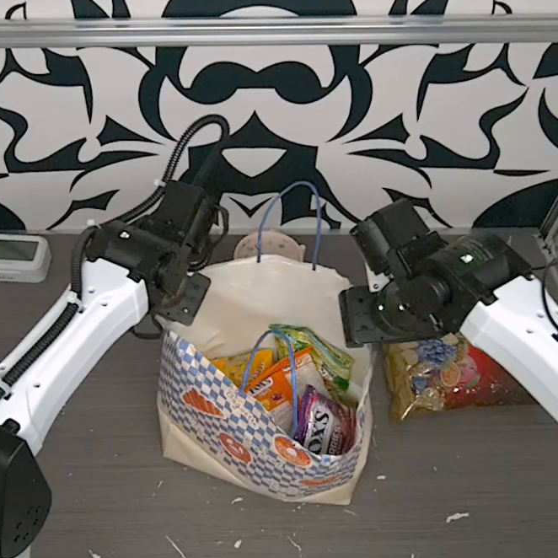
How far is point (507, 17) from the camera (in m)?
0.958
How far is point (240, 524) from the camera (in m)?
0.883
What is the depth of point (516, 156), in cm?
115.3
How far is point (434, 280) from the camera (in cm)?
54.5
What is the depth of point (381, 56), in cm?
101.0
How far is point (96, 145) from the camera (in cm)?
113.5
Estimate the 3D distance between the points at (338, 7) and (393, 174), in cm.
34.6
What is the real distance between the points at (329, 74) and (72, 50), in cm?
40.8
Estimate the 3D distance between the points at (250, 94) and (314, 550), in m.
0.708
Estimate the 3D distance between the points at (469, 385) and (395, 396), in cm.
10.8
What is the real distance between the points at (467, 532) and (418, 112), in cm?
67.4
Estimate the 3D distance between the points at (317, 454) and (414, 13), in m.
0.679
